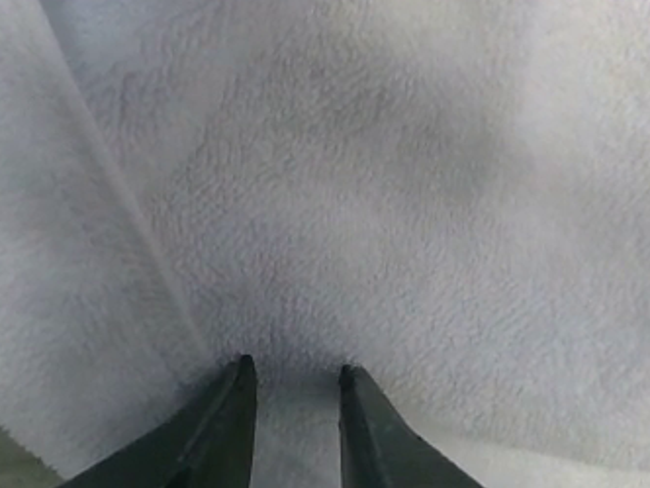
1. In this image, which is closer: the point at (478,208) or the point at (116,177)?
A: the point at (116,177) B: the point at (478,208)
A: the point at (116,177)
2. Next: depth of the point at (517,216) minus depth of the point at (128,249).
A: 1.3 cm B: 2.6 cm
B: 2.6 cm
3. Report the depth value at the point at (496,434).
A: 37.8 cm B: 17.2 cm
B: 17.2 cm
